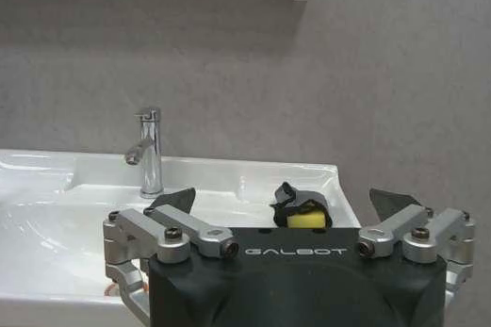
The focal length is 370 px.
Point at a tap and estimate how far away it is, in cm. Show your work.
Location: (151, 188)
Edge pixels: (142, 110), (144, 197)
Span in pixels = sqrt((144 - 142)^2 + (197 - 110)^2) = 87 px
Real span ≈ 19.0 cm
Depth = focal length * real span / span in pixels = 370 * 19.0 / 87 = 80.8 cm
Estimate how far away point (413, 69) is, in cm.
82.5
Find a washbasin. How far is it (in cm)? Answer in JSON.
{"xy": [36, 268], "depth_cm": 67.0}
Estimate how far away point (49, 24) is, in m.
0.823
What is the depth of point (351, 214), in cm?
62.8
